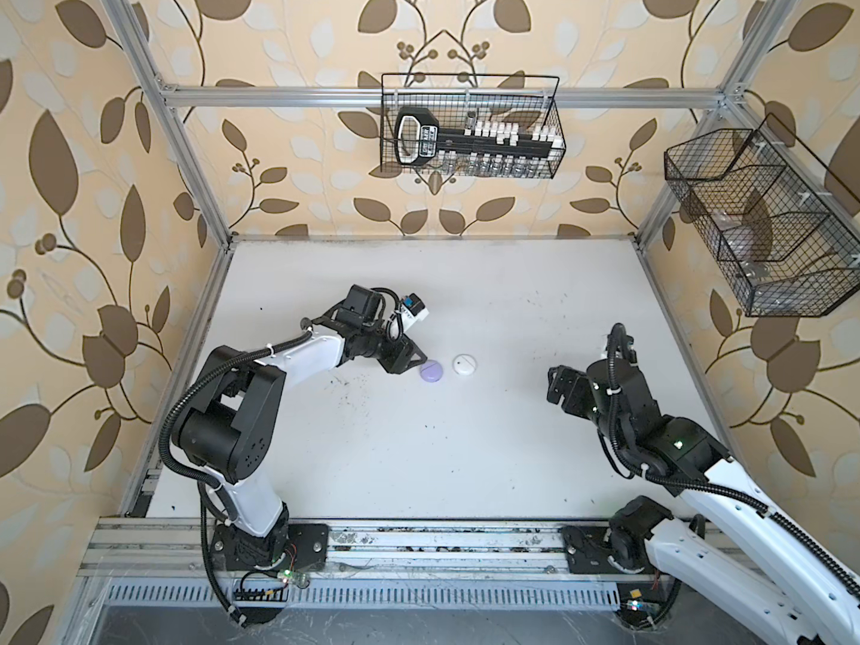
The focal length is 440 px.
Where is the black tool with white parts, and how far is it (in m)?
(420, 137), 0.847 m
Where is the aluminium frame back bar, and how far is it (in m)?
(169, 96), 0.932 m
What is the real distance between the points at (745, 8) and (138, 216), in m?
1.244
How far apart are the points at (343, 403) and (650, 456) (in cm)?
58.7
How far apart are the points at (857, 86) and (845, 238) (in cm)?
24.0
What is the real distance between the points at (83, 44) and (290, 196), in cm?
50.5
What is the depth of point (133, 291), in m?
0.872
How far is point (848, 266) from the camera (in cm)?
64.9
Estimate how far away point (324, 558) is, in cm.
74.1
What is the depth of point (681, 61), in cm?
89.0
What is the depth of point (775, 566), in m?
0.455
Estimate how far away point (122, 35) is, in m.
0.831
